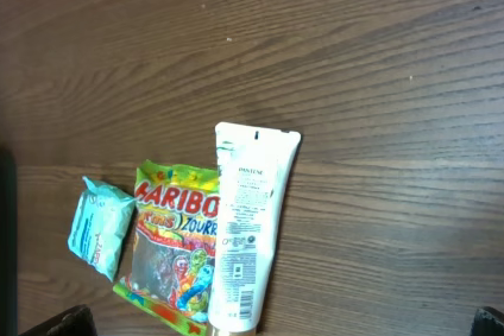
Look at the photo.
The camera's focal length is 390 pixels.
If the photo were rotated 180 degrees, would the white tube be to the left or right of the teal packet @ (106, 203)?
Left
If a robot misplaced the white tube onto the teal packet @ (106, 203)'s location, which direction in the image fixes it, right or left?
Right
